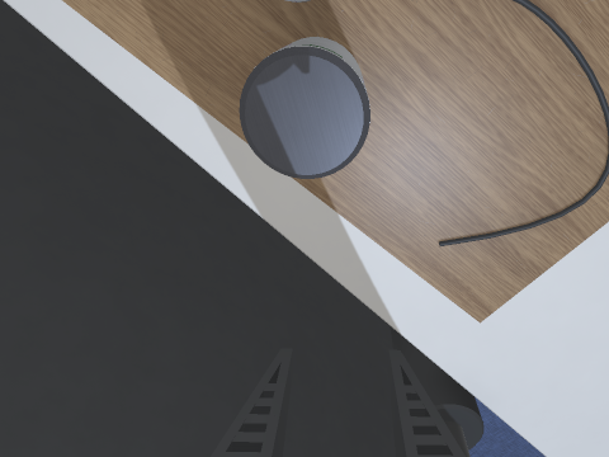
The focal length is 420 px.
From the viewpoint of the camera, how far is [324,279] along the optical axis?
1179 mm

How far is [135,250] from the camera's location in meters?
0.749

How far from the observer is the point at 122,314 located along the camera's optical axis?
645 mm

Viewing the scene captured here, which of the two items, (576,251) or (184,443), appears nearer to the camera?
(576,251)

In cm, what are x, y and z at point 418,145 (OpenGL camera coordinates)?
(9.5, 6.9, -34.6)

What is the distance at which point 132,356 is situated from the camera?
610 millimetres

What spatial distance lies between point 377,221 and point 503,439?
1.657m

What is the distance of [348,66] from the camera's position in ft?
0.737

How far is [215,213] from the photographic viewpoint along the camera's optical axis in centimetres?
100.7

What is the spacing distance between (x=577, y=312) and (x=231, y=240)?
726mm

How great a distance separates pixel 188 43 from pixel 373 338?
97.9cm

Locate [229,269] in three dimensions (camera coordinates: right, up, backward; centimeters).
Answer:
(-15.6, -8.6, -90.0)

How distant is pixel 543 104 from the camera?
1.057 feet

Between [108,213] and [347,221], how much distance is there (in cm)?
53.4

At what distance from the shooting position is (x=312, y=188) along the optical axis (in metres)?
0.372

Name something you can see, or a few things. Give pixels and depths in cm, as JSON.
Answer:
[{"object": "can", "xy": [306, 108], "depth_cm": 23.3}]
